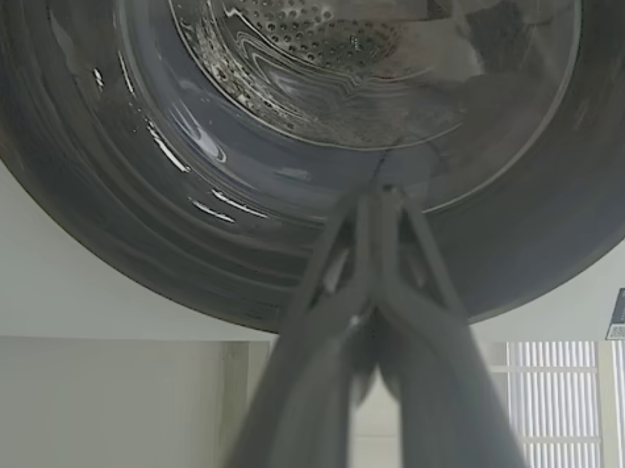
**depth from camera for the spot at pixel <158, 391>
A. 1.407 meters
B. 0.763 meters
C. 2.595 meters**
A

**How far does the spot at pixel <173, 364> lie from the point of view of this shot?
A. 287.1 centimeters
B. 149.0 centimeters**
B

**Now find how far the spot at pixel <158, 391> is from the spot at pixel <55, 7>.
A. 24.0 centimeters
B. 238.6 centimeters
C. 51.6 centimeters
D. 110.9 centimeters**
D

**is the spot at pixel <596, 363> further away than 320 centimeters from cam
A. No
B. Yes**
A

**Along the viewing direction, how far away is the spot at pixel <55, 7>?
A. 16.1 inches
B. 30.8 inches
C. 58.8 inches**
A

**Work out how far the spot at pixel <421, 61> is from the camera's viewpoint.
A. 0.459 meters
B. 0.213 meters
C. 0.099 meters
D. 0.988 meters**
A

